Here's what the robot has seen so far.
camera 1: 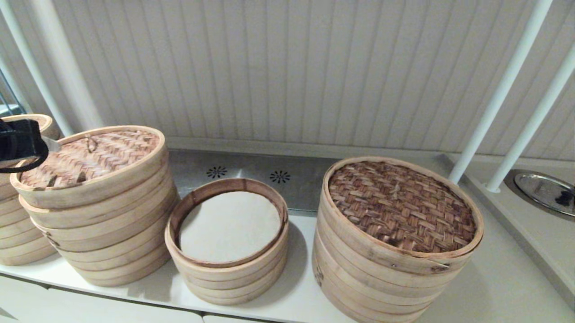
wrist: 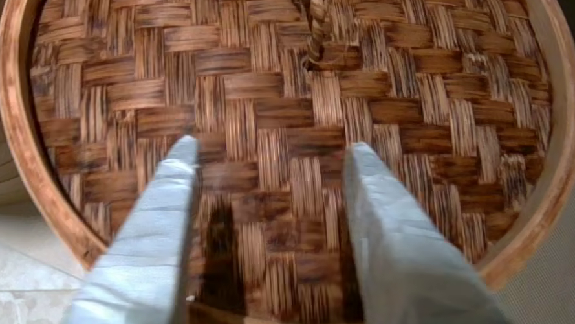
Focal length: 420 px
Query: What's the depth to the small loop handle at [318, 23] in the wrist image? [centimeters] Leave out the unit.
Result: 19.6
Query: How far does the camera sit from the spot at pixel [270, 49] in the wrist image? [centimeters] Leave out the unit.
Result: 19.2
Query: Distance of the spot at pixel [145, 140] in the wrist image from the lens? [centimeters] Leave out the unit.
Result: 17.4
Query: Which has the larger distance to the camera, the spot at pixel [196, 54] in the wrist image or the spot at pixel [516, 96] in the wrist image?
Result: spot at pixel [516, 96] in the wrist image
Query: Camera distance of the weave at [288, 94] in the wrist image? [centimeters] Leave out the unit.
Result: 18.7
